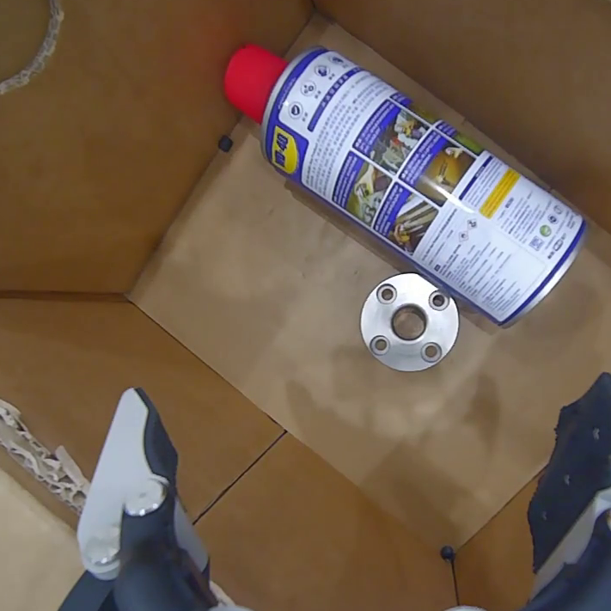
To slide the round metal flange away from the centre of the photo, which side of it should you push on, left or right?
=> left
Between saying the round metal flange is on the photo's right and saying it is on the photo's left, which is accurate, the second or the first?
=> the first
